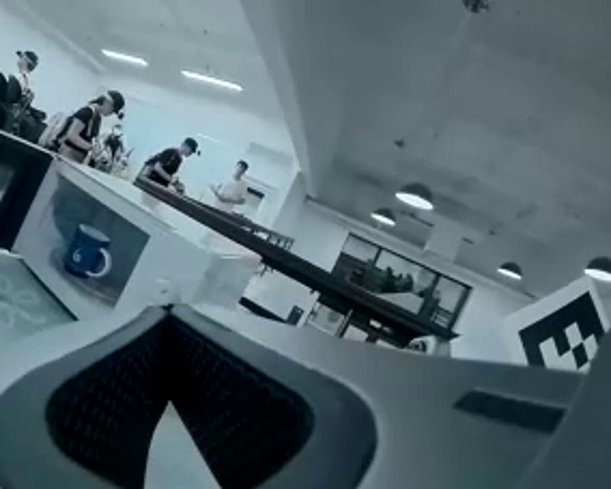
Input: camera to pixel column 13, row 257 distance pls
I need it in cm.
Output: 52.7 cm
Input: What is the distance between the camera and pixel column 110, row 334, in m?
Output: 0.079 m
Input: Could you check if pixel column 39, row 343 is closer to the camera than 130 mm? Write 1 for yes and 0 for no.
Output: 1
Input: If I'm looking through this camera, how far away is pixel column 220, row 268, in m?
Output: 0.496 m
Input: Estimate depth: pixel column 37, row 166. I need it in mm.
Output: 484 mm
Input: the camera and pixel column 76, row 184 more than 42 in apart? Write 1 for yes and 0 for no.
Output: 0
